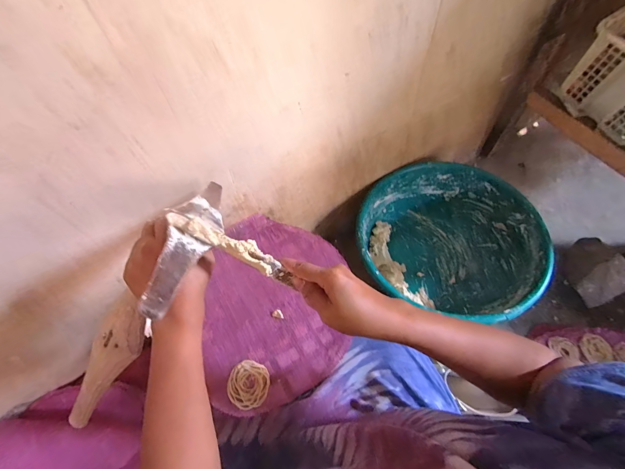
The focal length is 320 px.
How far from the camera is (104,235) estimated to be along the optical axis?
524 millimetres

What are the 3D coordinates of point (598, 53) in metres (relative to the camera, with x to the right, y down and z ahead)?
(0.576, -0.364, 0.639)

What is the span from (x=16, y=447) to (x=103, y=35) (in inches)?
33.11

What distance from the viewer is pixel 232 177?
58.3 cm

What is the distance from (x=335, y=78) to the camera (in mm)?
555

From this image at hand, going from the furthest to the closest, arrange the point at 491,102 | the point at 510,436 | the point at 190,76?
the point at 491,102
the point at 190,76
the point at 510,436

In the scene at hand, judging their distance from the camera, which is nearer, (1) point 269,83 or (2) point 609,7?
(1) point 269,83

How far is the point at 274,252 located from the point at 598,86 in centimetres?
77.5

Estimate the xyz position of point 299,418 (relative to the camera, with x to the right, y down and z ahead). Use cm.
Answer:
(-2.5, 34.5, 58.8)

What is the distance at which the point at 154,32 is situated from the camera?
0.362 m

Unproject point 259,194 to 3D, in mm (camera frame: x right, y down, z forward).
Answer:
(-108, -83, 654)

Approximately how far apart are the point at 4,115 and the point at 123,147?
0.119 m

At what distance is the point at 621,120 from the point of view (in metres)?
0.681

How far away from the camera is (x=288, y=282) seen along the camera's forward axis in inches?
15.04

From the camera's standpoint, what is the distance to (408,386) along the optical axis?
58.7cm

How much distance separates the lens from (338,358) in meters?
0.542

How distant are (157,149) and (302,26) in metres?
0.272

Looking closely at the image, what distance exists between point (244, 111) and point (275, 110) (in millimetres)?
56

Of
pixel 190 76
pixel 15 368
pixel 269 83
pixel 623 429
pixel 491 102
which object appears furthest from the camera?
pixel 491 102

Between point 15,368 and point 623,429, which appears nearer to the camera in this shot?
point 623,429

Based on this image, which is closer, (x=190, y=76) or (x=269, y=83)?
(x=190, y=76)

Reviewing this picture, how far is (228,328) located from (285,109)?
40.5cm

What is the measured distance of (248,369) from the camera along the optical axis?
54.0 centimetres
